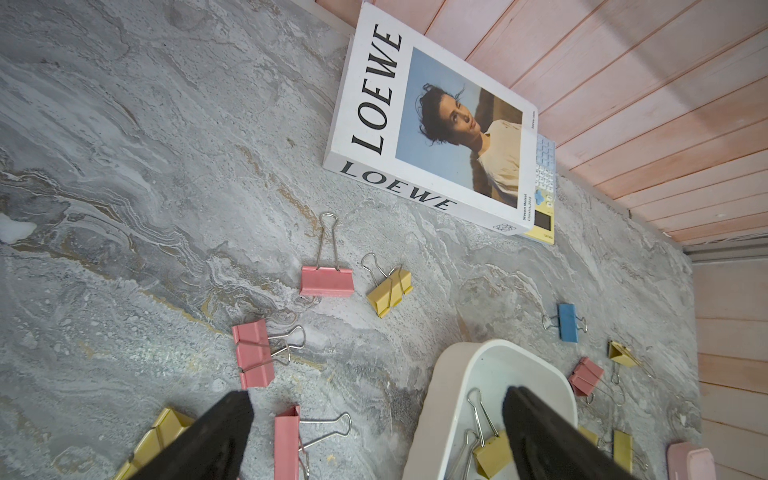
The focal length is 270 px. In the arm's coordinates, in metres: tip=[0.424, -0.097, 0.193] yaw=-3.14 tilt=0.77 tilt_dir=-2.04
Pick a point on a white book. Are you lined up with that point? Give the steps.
White book: pixel (424, 125)
Spot straight below the gripper: (302, 339)
Gap right in the picture ≈ 0.112 m
Gap up in the picture ≈ 0.210 m
Picture right, in the arm's axes = (cos(yaw), sin(yaw)) = (cos(-3.14), sin(-3.14)) = (-1.000, -0.002)
Picture up, in the arm's axes = (-sin(yaw), cos(yaw)) = (0.002, -1.000)
Move = gap right × picture right + gap up × picture up = 0.112 × (-1.000, -0.002) + 0.210 × (0.002, -1.000) = (-0.112, -0.210) m
Goal = tip + move = (0.424, -0.097) + (-0.112, -0.210) = (0.312, -0.307) m
Distance to move = √((-0.112)² + (-0.210)²) = 0.238 m
Lined up (within 0.02 m)? 0.238 ≥ 0.02, so no
